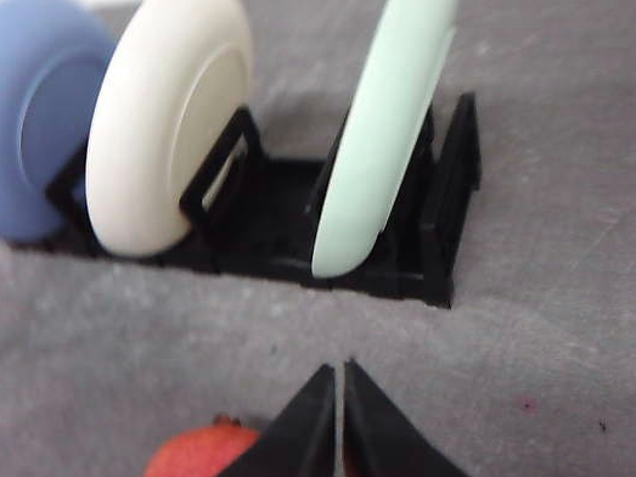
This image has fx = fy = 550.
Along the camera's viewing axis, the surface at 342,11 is 63.5 cm out.
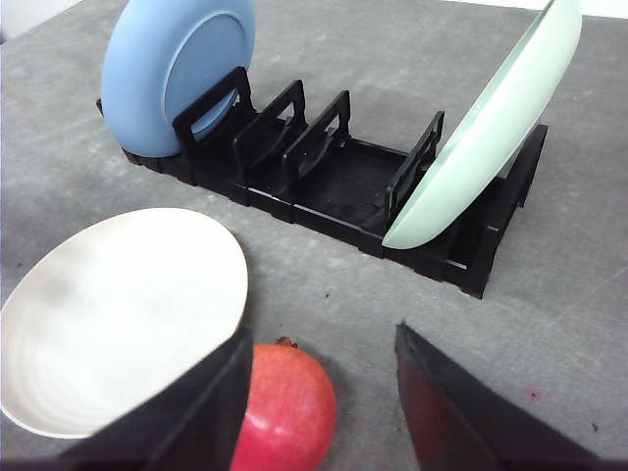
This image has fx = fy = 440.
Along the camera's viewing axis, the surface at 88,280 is 39.9 cm out.
